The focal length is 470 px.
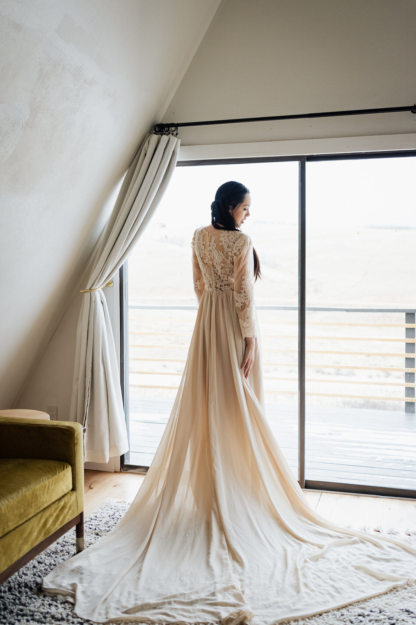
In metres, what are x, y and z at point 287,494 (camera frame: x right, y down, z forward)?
(0.40, 0.92, 2.37)

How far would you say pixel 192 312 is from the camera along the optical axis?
4398 millimetres

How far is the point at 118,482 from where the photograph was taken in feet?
10.1

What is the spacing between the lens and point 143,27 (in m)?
2.42

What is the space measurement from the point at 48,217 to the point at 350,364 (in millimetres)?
2945

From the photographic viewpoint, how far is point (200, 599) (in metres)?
1.75

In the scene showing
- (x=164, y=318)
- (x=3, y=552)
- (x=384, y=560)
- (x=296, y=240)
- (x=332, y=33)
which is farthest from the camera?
(x=164, y=318)

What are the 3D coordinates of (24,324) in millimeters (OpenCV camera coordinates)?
(-1135, 76, 2896)

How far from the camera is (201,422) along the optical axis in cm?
241

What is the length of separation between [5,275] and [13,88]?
0.99 m

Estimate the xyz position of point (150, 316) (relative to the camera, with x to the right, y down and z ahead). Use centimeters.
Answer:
(-54, 4, 443)

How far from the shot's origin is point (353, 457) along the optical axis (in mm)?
3404

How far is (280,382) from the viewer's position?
4293 mm

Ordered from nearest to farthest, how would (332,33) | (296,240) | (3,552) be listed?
(3,552), (332,33), (296,240)

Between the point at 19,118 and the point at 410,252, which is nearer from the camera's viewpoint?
the point at 19,118

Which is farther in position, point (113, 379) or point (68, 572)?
point (113, 379)

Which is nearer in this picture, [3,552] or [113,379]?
[3,552]

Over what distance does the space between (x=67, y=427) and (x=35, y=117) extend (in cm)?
136

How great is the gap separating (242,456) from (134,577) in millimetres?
752

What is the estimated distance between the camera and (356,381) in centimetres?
412

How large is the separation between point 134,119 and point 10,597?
97.8 inches

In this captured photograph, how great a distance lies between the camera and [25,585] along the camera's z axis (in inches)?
74.9

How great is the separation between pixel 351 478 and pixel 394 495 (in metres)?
0.30
